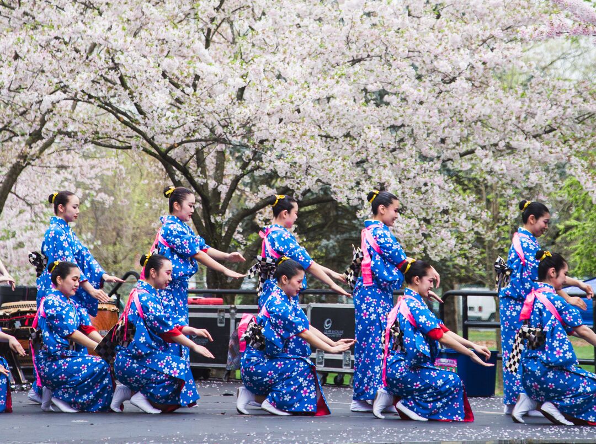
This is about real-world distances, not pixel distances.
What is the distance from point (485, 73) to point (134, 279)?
953 inches

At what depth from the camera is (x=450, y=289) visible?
38.2m

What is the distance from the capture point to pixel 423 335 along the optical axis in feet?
40.2

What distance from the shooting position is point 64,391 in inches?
519

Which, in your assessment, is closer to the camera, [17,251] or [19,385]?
[19,385]

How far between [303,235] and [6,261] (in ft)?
19.7

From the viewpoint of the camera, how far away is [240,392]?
13.2 metres

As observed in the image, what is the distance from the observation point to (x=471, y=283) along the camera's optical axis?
4206 cm

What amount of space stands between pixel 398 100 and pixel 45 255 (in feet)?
38.5

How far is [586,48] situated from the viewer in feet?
123

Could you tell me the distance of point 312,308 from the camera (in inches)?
766

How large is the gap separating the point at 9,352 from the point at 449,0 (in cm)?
1257

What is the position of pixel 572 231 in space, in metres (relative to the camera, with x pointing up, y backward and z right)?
(-0.18, -31.52, 5.04)

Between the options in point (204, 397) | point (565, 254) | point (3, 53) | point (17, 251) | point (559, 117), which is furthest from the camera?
point (565, 254)

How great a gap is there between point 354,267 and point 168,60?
9096mm

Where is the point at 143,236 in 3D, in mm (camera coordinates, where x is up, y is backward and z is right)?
(-420, -50250, -4532)

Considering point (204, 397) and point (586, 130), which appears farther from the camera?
point (586, 130)

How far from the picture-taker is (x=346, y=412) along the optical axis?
45.2ft

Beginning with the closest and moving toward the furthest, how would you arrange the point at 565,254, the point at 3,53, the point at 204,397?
the point at 204,397
the point at 3,53
the point at 565,254

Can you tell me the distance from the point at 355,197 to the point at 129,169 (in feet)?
91.3

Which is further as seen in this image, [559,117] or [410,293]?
[559,117]

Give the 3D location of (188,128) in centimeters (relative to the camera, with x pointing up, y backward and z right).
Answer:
(128, -2333, -149)

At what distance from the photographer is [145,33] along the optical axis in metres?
22.5
